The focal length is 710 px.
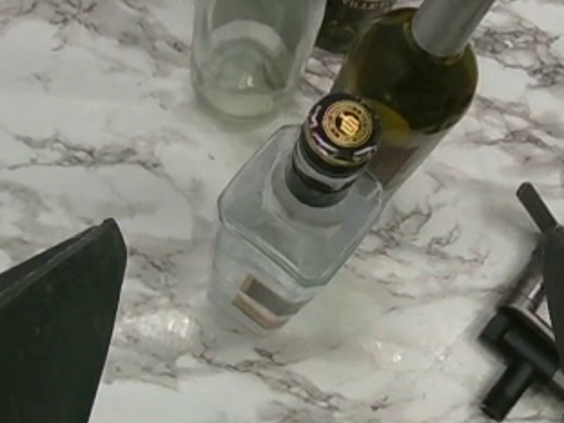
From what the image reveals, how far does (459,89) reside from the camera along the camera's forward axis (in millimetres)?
361

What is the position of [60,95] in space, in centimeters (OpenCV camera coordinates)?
(-16.2, -8.7, 54.2)

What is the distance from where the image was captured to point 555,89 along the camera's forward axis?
2.003 feet

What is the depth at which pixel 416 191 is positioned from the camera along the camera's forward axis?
56.1cm

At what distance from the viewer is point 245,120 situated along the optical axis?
0.545 metres

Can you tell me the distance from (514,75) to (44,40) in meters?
0.390

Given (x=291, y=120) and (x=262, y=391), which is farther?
(x=291, y=120)

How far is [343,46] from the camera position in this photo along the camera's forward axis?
22.70 inches

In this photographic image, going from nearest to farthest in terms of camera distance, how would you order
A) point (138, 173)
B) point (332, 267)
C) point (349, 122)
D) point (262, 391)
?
point (349, 122) → point (332, 267) → point (262, 391) → point (138, 173)

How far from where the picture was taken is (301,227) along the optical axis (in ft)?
1.041

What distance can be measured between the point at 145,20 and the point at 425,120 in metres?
0.294

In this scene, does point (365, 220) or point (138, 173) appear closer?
point (365, 220)

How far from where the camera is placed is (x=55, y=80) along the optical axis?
1.788 ft

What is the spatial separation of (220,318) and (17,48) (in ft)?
0.833

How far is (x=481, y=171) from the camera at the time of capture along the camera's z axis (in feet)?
1.883

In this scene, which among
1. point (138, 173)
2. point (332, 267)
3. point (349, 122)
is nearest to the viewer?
point (349, 122)

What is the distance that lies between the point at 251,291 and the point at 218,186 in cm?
15.0

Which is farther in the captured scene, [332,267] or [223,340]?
[223,340]

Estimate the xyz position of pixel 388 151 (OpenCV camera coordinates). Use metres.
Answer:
(0.061, -0.034, 0.396)

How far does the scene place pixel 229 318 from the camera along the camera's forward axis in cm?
51.1

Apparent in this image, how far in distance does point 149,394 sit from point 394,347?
0.172 meters

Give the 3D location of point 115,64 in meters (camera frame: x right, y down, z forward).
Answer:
(-0.127, -0.114, 0.556)

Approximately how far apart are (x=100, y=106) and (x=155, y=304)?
15.4cm
